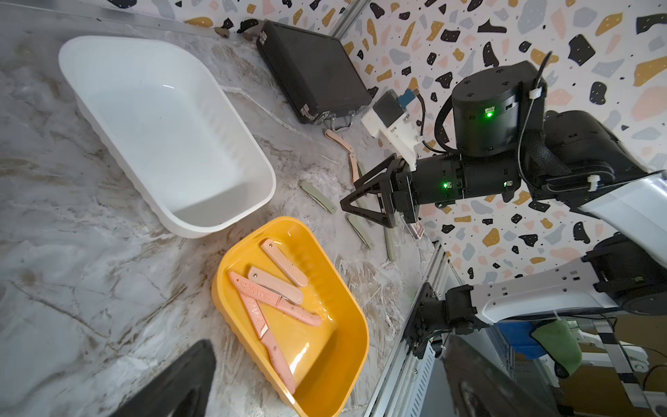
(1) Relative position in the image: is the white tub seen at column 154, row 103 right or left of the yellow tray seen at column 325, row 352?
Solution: Left
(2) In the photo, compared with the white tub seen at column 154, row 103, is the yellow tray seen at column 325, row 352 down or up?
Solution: Down
